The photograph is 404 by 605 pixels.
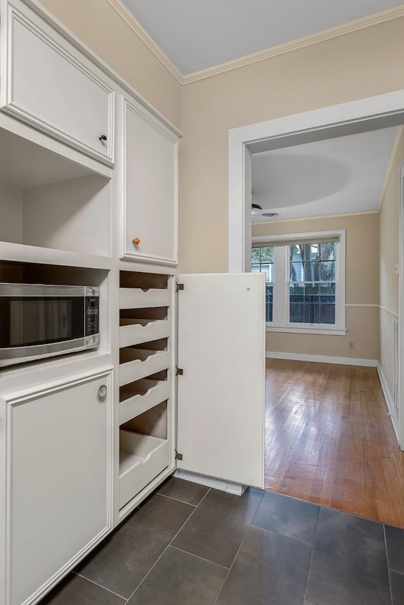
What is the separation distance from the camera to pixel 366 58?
5.43ft

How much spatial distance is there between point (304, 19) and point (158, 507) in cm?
259

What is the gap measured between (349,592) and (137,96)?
2286 mm

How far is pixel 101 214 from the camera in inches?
58.7

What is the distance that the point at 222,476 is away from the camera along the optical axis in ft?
6.30

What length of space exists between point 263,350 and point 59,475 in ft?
3.53

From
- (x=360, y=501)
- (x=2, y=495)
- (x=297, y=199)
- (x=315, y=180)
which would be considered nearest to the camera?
(x=2, y=495)

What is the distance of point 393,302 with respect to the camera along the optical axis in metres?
3.46

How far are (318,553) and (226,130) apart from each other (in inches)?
86.5

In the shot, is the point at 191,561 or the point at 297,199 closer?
the point at 191,561

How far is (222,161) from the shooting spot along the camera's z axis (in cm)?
199

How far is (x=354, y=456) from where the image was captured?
97.3 inches

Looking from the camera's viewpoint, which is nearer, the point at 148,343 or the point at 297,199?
the point at 148,343

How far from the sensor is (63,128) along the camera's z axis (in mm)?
1208

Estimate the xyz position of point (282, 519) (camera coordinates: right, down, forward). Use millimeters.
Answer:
(401, 1080, 1737)

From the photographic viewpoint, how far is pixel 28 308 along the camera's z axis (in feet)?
3.72

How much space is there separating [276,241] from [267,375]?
2474 mm

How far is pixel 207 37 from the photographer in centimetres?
177

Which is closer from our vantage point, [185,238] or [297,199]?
[185,238]

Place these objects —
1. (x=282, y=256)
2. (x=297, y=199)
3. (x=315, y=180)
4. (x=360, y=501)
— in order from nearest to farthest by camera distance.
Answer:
(x=360, y=501) → (x=315, y=180) → (x=297, y=199) → (x=282, y=256)

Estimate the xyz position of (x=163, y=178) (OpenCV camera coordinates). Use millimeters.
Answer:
(-216, -704, 1883)

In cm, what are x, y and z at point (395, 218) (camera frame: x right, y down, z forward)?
(187, -82, 329)

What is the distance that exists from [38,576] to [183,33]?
2.45 metres
